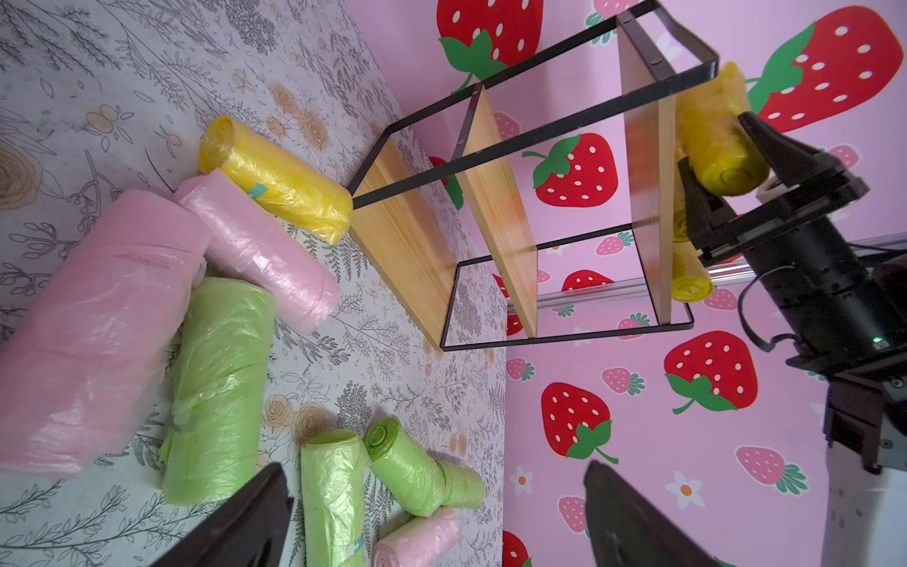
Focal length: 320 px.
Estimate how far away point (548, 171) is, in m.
0.671
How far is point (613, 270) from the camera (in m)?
0.856
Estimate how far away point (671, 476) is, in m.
0.643
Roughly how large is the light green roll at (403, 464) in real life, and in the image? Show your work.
Real size ≈ 13.3 cm
Opposite edges: (373, 425), (437, 508)
Size in pixels = √((437 − 373)² + (508 − 425)²) = 105 px
